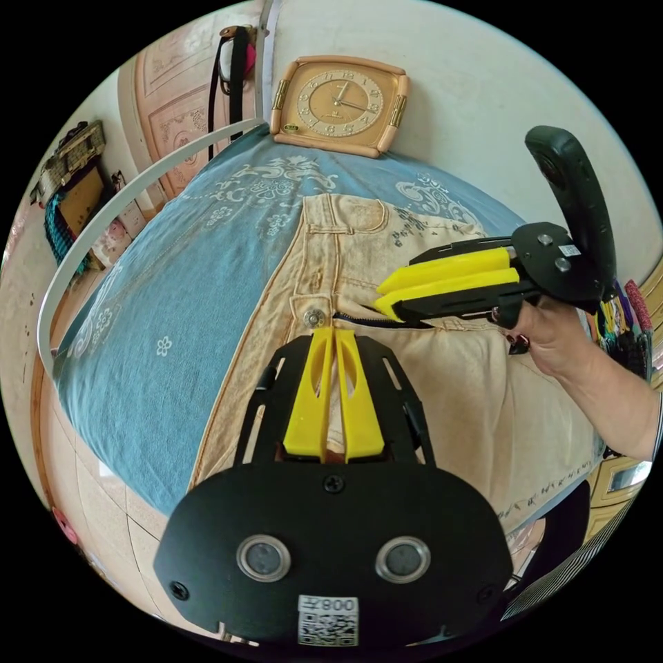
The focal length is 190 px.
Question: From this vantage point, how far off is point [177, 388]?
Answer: About 16.4 cm from the camera.

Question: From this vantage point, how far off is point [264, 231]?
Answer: About 26.1 cm from the camera.

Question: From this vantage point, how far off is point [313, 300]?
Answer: About 21.3 cm from the camera.

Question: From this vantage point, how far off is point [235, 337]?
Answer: About 19.4 cm from the camera.

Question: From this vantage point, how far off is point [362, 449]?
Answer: About 6.1 cm from the camera.

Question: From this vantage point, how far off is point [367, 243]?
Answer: About 25.0 cm from the camera.

